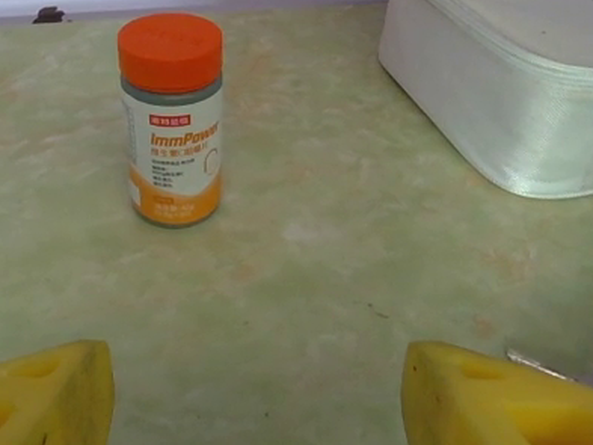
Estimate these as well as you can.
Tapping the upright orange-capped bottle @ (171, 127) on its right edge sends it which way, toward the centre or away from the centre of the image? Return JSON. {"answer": "away from the centre"}
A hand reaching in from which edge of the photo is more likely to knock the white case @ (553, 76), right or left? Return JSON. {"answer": "right"}
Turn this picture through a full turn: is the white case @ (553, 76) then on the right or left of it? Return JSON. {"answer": "right"}
